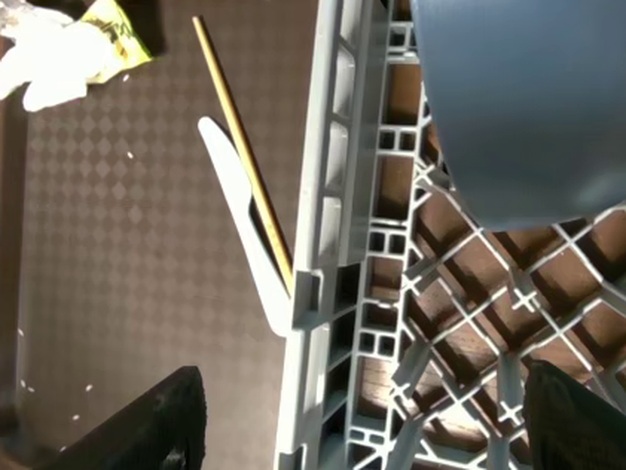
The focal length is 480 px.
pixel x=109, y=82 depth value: 0.401 m
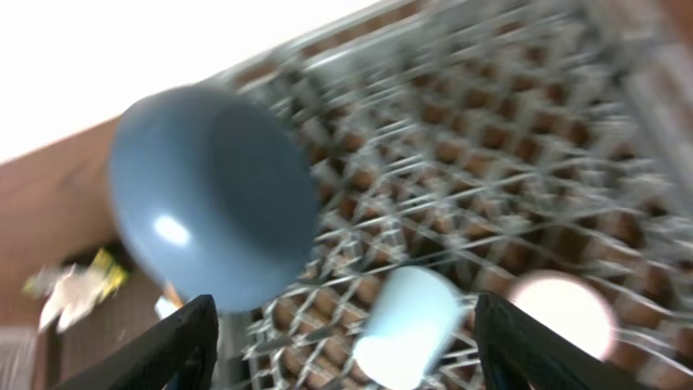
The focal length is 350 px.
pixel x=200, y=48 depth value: 0.501 m
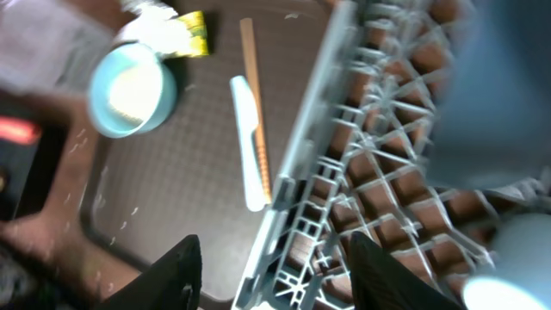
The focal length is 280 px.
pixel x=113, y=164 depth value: 0.422 m
